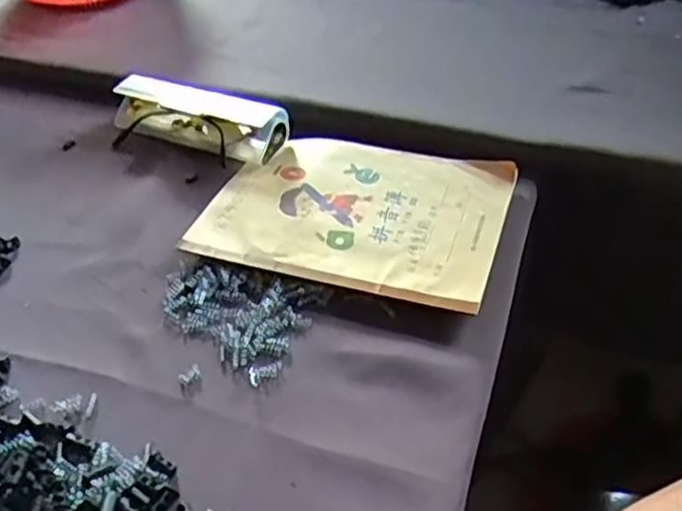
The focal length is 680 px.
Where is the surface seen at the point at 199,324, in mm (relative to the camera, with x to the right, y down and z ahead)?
(-90, 44, 438)

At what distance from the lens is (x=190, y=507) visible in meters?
0.350

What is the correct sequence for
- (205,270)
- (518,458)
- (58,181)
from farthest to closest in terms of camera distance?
(518,458), (58,181), (205,270)

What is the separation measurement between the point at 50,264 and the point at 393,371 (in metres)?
0.259

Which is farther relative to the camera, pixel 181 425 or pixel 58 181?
pixel 58 181

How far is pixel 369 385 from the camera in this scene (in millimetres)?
402

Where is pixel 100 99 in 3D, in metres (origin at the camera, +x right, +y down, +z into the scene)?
(-0.220, -0.142, 0.630)

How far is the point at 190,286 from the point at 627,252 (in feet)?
1.227

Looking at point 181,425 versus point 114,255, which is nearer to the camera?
point 181,425

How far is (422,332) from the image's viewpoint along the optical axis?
0.423 meters

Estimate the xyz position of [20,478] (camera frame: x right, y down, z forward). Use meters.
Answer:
(-0.167, 0.116, 0.360)

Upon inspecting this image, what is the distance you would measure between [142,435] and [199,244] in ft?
0.468

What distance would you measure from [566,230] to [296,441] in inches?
13.06

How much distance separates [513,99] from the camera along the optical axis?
64.0 cm

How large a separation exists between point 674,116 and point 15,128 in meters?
0.645

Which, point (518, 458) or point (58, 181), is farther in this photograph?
point (518, 458)

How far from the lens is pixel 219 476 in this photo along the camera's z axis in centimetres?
36.3

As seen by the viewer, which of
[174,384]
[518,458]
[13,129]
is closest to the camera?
[174,384]

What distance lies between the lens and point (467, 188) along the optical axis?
498mm

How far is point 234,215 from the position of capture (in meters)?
0.493

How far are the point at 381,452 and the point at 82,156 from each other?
370 millimetres

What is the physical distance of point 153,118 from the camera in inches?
23.32

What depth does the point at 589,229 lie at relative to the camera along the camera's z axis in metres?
0.578
